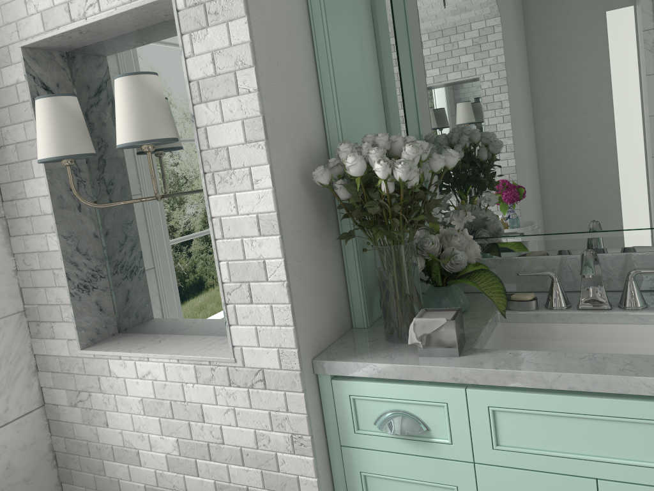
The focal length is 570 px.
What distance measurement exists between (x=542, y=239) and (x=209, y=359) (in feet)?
4.02

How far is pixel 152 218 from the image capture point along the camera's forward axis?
2.05 m

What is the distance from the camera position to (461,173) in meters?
2.13

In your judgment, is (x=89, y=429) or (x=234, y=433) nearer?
(x=234, y=433)

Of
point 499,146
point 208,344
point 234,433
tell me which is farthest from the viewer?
point 499,146

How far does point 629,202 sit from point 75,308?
197 centimetres

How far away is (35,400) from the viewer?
2196 millimetres

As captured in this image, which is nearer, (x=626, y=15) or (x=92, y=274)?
(x=626, y=15)

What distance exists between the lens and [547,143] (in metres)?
1.98

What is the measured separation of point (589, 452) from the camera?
1.39 metres

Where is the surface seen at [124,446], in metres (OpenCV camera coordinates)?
(-0.73, 0.82, 2.06)

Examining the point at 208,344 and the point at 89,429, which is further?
the point at 89,429

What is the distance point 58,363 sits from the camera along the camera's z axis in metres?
2.14

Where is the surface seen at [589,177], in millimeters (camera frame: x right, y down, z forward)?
(899, -151, 1935)

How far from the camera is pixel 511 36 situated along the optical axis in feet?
6.47

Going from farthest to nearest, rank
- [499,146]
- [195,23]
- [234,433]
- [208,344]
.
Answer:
[499,146] > [208,344] > [234,433] > [195,23]

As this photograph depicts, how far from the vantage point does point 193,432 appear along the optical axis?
6.17 feet

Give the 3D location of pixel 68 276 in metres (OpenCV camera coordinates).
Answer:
(-0.93, 0.20, 2.04)

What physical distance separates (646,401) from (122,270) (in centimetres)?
176

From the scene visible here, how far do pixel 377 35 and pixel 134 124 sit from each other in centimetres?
102

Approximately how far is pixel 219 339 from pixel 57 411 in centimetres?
79

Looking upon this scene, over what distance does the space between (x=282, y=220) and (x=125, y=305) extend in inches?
36.7

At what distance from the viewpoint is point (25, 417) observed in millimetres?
2156
